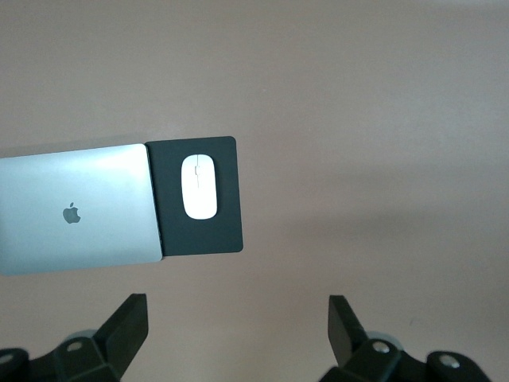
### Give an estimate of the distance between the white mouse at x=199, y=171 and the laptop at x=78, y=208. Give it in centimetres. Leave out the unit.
22.7

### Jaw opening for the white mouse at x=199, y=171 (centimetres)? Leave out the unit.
5.7

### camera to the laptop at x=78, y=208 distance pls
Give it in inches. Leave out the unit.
21.4

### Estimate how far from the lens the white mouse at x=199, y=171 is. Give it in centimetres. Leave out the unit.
53.6

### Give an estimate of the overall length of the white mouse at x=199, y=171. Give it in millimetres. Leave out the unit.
113

